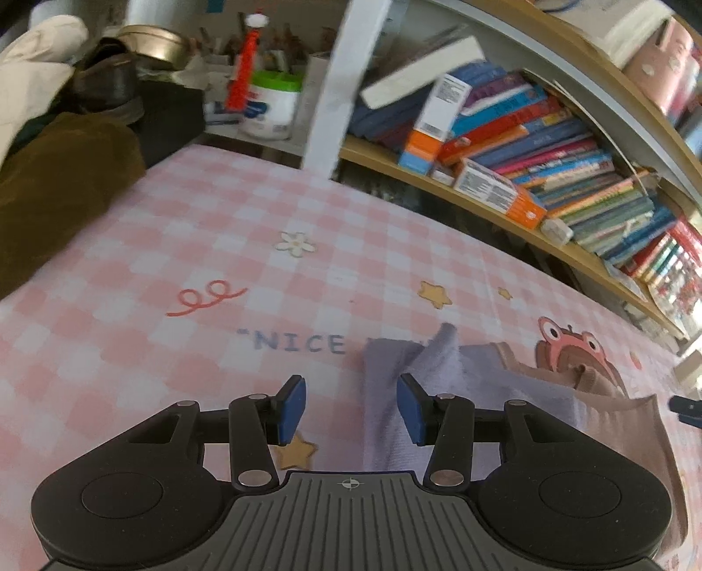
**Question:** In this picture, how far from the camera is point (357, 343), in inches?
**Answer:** Around 9.4 inches.

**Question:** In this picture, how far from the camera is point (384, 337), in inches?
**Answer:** Around 9.9 inches.

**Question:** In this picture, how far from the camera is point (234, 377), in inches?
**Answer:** Around 7.5 inches.

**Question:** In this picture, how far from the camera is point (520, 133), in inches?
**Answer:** Around 14.8 inches.

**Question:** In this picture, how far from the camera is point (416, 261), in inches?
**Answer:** Around 13.2 inches.

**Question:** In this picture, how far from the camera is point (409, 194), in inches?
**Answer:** Around 20.5 inches.

